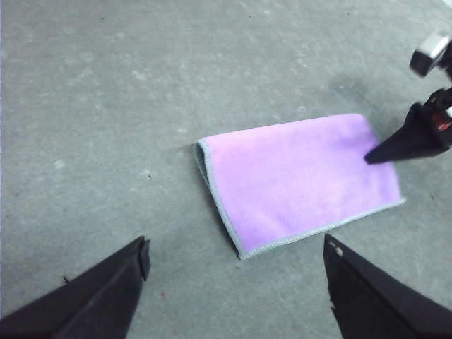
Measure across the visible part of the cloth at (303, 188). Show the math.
True size ≈ 13.2 cm
Edge pixels: (281, 124), (318, 231)
Apparent size = sqrt((318 - 281)^2 + (231 - 124)^2) = 113 px
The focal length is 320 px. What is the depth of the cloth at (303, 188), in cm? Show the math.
Distance from the camera = focal length * true size / apparent size = 320 * 13.2 / 113 = 37.4 cm
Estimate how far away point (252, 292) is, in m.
0.287
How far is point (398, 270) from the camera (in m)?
0.343
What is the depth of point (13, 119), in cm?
31.0
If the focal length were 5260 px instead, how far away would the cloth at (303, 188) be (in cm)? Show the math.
Distance from the camera = focal length * true size / apparent size = 5260 * 13.2 / 113 = 614.4 cm
